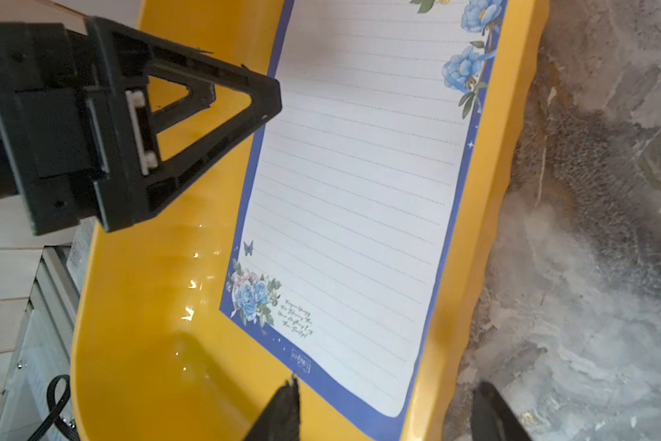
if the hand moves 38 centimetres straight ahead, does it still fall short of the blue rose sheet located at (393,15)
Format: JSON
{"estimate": false}
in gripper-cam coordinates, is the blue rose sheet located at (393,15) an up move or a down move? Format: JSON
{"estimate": "up"}
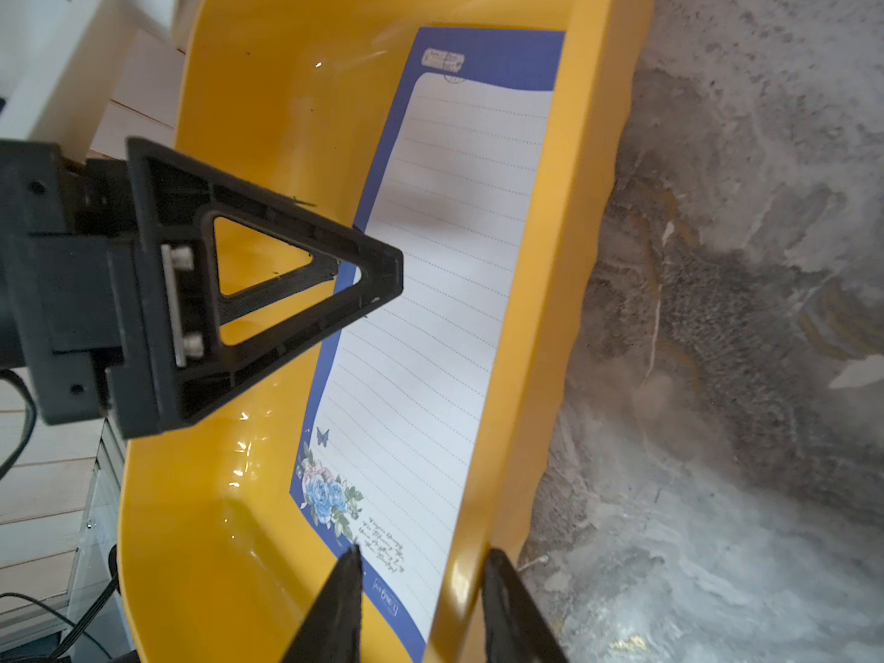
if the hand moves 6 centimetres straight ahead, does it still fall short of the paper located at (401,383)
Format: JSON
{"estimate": true}
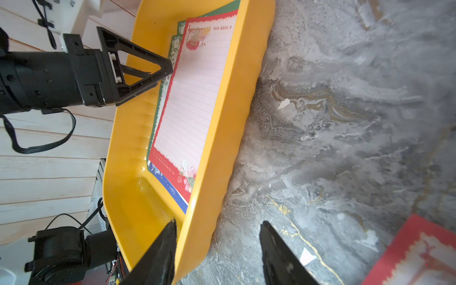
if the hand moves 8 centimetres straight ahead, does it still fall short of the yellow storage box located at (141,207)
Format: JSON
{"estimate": true}
